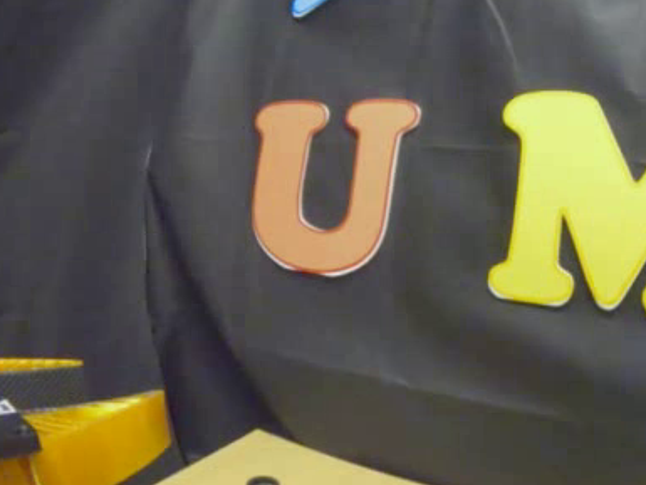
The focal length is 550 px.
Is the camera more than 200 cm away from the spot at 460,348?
No.

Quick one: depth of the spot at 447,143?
Approximately 71.8 cm.

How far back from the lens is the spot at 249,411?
Approximately 98.4 cm.

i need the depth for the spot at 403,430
Approximately 77.0 cm.

